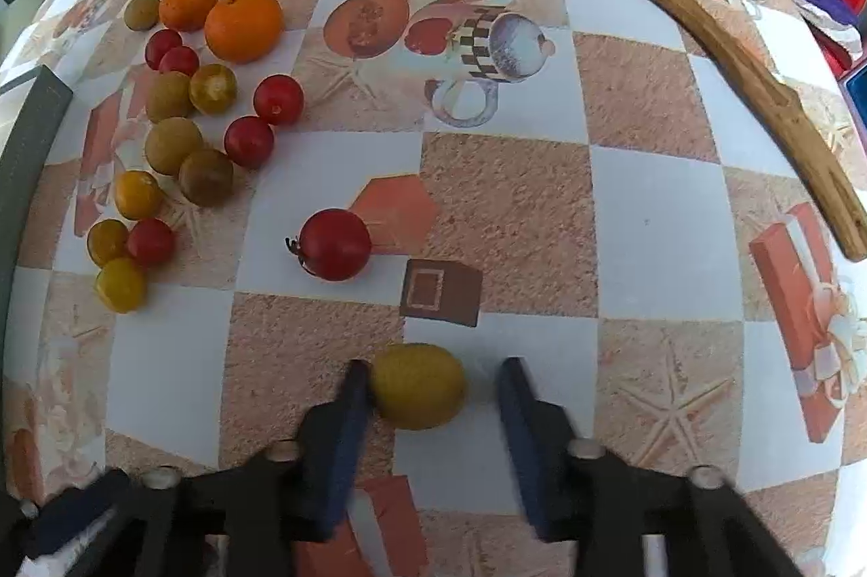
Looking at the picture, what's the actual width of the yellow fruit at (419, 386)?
27 millimeters
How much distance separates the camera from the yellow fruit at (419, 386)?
110 millimeters
